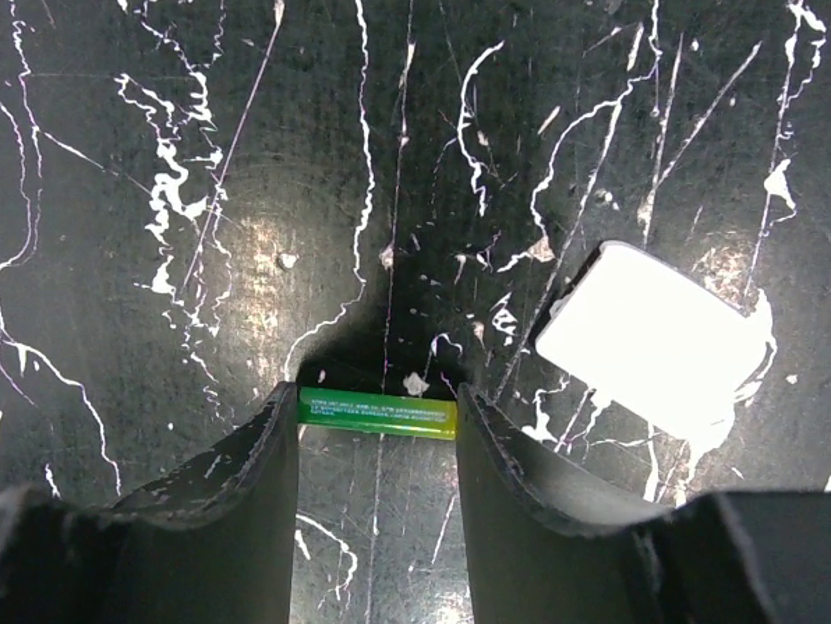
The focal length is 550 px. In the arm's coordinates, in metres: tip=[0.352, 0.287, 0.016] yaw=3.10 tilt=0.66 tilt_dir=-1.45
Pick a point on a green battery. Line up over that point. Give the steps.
Green battery: pixel (371, 413)
Where the gripper would land: (383, 401)
Gap right in the image ≈ -0.003 m
Gap up in the image ≈ -0.002 m
Image right, in the arm's axes = (cos(yaw), sin(yaw)) = (cos(3.10), sin(3.10)) = (-0.999, 0.042)
Image up, in the arm's axes = (-sin(yaw), cos(yaw)) = (-0.042, -0.999)
Move = gap right · image right + gap up · image up = -0.003 · (-0.999, 0.042) + (-0.002) · (-0.042, -0.999) = (0.003, 0.002) m
Goal = tip + move = (0.352, 0.287) + (0.003, 0.002) = (0.355, 0.289) m
Length of the move = √(0.003² + 0.002²) = 0.004 m
Lined up before the move (within 0.02 m)? 0.004 < 0.02, so yes
